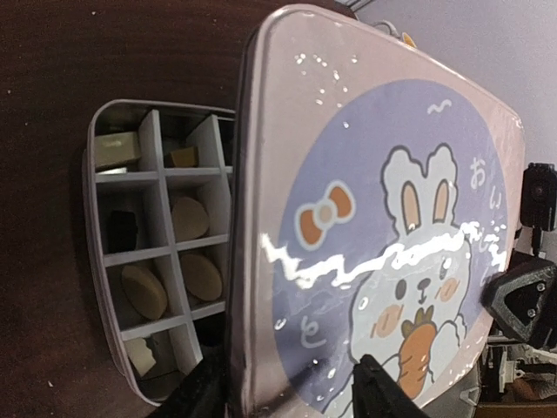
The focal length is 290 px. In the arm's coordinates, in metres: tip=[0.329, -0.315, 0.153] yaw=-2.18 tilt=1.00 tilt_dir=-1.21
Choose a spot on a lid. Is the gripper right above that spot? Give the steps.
Lid: pixel (379, 165)
Spot straight below the gripper: (289, 369)
Gap right in the image ≈ 0.008 m
Gap up in the image ≈ 0.068 m
Image right, in the arm's axes = (cos(yaw), sin(yaw)) = (cos(-2.18), sin(-2.18)) = (-0.572, -0.820)
Image up, in the arm's axes = (-sin(yaw), cos(yaw)) = (0.820, -0.572)
Move = gap right * image right + gap up * image up = 0.008 * (-0.572, -0.820) + 0.068 * (0.820, -0.572) = (0.051, -0.045) m
New position = tip + move = (0.329, -0.315) + (0.051, -0.045) = (0.380, -0.360) m
Distance to move = sqrt(0.051^2 + (-0.045)^2) = 0.068 m
Lined up (within 0.02 m)? 0.068 >= 0.02, so no
